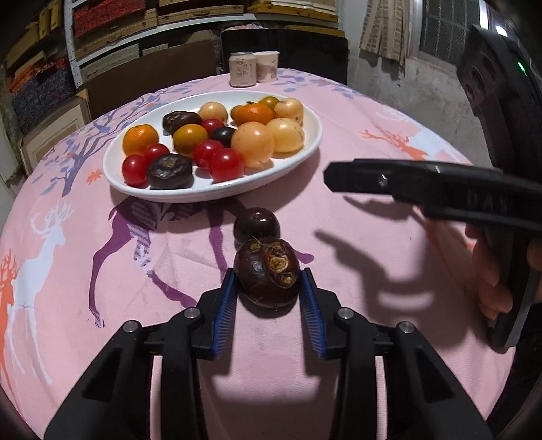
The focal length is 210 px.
How far into the scene is pixel <205, 79>, counting from the camera?
19.3 inches.
What's the length of the vector from pixel <254, 45> to pixel <205, 79>?
98.8 inches.
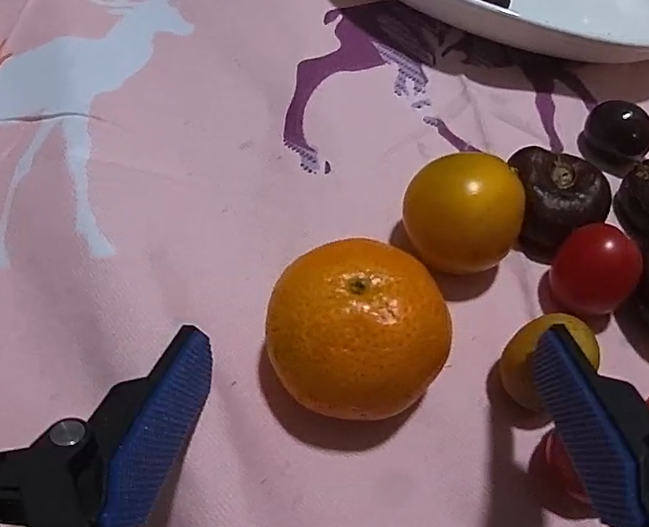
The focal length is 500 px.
How far into the scene is pixel <245, 456>, counting from the camera?
4.9 inches.
What's the length of the vector from pixel <245, 456> to pixel <583, 34>?
8.5 inches.
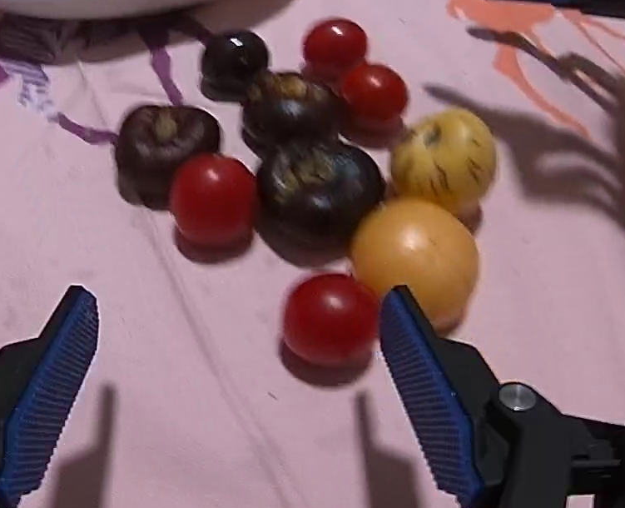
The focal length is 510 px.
How far into the scene is pixel <432, 236>, counting from the camera?
6.2 inches.
What's the length of the vector from pixel <432, 236> to pixel <364, 398>?
2.1 inches.
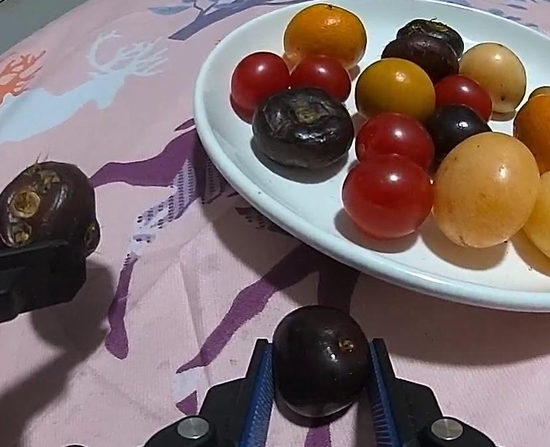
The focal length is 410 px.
How far into the scene is pixel <296, 153>, counting from the camera?
6.3 inches.
What's the length of the vector from pixel <334, 67> to pixel <296, 153>?
2.4 inches.
